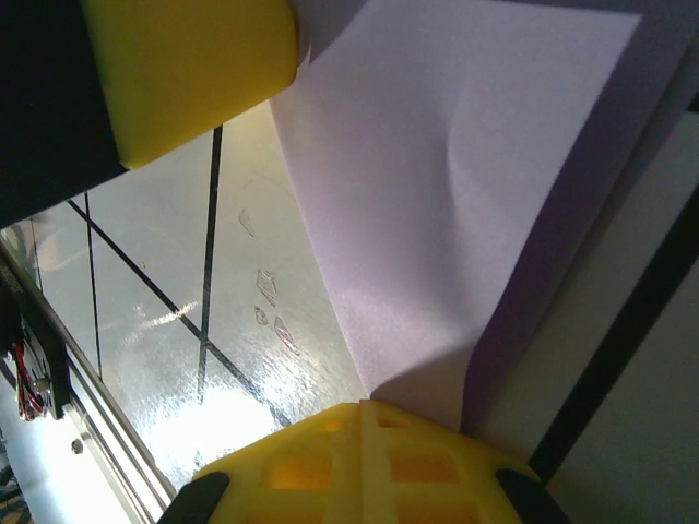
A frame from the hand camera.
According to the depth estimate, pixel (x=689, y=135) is 4.9 centimetres from the camera.
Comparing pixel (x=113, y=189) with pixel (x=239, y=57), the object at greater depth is pixel (x=113, y=189).
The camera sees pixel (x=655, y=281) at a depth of 5.4 centimetres.
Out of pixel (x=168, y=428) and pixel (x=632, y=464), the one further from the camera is pixel (x=168, y=428).
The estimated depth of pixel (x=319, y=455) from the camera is 7.1 centimetres.
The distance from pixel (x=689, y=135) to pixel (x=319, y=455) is 6.7 centimetres.
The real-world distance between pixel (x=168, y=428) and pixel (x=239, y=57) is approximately 16.8 centimetres.
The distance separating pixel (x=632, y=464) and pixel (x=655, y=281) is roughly 2.7 centimetres.
